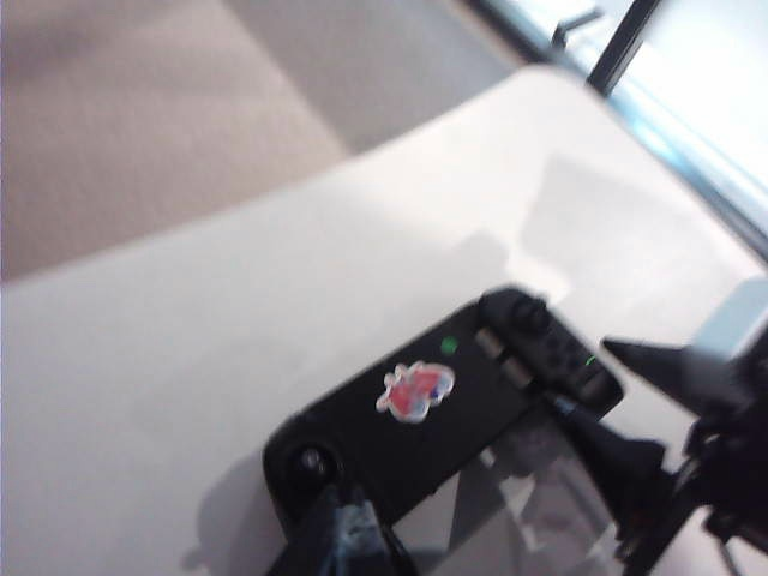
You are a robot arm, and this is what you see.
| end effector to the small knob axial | 14.5 centimeters |
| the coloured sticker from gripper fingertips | 23.8 centimeters |
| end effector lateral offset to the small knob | left by 3.4 centimeters |
